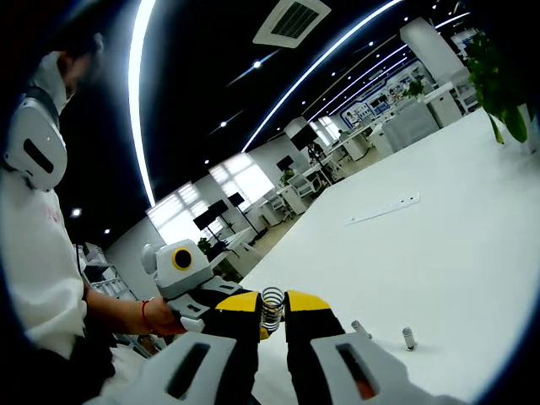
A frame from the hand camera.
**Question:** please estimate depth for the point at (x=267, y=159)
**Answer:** 6055 mm

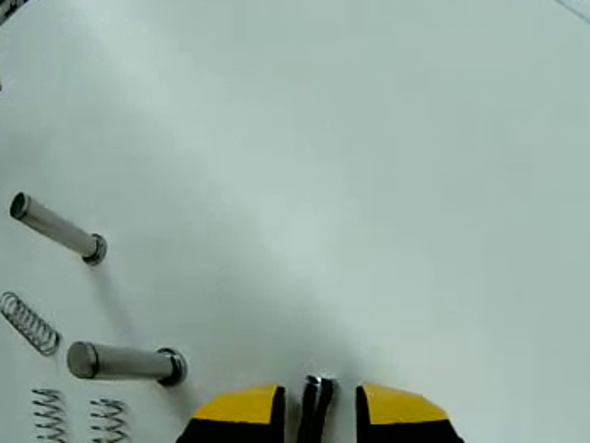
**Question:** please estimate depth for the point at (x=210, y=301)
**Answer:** 152 mm

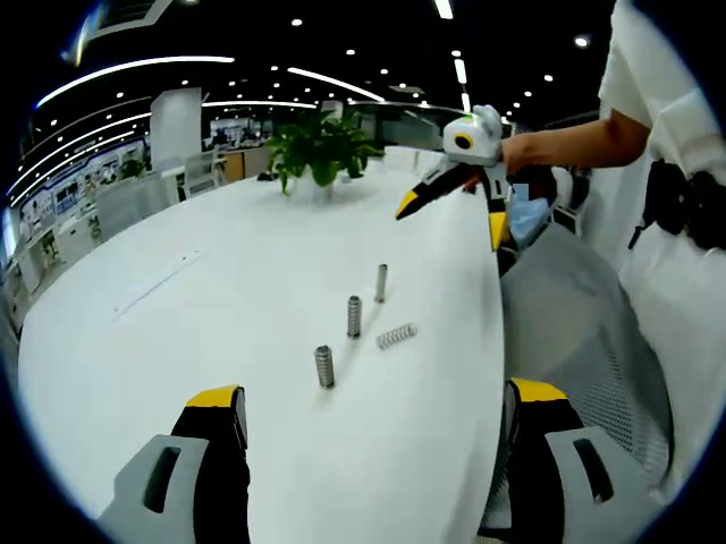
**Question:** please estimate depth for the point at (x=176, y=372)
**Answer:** 203 mm

